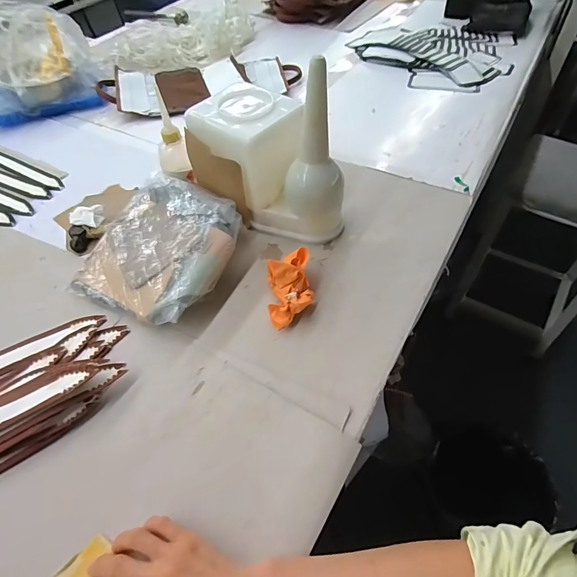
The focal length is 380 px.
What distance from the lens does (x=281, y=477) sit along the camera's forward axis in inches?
15.12

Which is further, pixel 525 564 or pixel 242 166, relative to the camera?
pixel 242 166

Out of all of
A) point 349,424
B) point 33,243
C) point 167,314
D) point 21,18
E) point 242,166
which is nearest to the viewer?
point 349,424

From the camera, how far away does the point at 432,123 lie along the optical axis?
2.753 feet

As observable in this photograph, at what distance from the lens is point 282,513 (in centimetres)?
36.4

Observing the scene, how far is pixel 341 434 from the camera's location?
40.1 cm

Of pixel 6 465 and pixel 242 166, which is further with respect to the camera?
pixel 242 166

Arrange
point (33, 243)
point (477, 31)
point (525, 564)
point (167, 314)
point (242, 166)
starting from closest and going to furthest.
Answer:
point (525, 564), point (167, 314), point (242, 166), point (33, 243), point (477, 31)

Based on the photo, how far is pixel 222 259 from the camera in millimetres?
527

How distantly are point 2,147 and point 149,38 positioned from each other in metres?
0.566

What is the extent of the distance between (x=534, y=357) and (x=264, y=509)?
1.136 m

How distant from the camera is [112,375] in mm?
447

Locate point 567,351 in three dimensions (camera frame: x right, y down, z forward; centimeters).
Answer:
(87.1, 19.7, 117.4)

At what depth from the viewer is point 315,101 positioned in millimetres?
483

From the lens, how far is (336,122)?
33.37 inches

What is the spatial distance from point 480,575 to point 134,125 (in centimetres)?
99.3

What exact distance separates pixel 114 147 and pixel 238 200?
1.628 ft

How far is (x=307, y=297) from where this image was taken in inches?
19.46

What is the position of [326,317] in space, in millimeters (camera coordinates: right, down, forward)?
(51, 39, 504)

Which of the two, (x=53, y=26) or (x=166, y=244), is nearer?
(x=166, y=244)

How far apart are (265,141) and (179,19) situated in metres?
1.190

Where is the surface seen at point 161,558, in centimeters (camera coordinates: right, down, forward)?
(-10.6, 22.5, 31.3)

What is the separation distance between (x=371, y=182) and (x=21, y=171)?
0.711m
